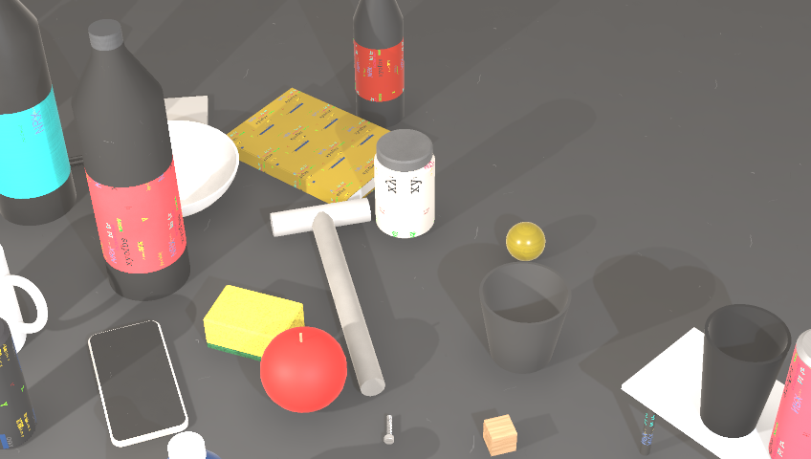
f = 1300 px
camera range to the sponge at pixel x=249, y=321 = 1.30 m
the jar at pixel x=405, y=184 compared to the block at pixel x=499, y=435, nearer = the block
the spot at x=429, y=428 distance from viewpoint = 1.25 m
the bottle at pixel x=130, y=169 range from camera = 1.27 m
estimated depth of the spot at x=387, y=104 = 1.59 m
